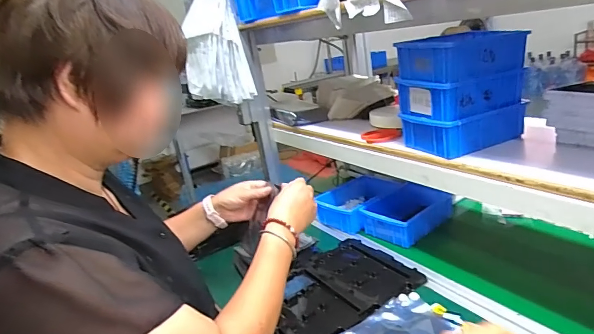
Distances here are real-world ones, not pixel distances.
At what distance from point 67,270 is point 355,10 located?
0.51 metres

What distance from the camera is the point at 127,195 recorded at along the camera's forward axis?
65.0 centimetres

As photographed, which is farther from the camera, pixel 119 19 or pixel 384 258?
pixel 384 258

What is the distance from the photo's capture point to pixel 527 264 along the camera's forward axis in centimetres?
72.0

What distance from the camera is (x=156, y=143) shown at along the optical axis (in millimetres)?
527

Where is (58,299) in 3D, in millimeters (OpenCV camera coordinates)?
(-214, 120, 382)

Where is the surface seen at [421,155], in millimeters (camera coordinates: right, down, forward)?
(214, -20, 651)

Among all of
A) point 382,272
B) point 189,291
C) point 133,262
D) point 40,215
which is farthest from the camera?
point 382,272

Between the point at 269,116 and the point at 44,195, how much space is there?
2.146 ft

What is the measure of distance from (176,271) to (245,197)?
8.56 inches

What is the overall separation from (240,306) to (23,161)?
1.016 ft

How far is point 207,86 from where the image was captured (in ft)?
2.95

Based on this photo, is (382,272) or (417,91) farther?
(382,272)

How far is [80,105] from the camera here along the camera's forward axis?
458 mm

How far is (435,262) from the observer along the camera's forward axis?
2.425ft

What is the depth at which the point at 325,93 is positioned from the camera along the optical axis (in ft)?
3.47

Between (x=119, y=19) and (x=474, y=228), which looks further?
(x=474, y=228)

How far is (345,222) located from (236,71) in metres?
0.42

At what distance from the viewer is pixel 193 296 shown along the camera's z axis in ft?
1.88

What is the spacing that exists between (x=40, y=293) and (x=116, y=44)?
263mm

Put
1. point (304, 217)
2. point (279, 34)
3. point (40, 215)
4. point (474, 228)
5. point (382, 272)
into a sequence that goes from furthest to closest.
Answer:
point (279, 34) → point (474, 228) → point (382, 272) → point (304, 217) → point (40, 215)

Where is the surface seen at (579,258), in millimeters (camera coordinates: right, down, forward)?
(525, 169, 683)

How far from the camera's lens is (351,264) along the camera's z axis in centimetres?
77.3
